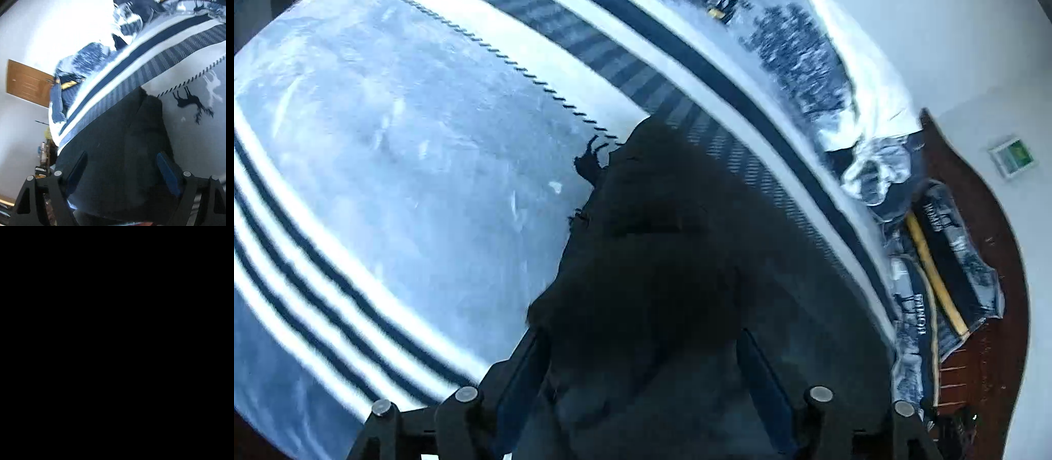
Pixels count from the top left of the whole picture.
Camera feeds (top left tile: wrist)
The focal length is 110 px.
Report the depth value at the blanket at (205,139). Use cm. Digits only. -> 14.5
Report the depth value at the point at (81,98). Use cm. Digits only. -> 80.1
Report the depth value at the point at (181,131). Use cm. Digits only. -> 19.2
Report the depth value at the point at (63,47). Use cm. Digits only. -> 146.6
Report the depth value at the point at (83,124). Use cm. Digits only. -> 59.3
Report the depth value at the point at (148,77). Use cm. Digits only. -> 32.5
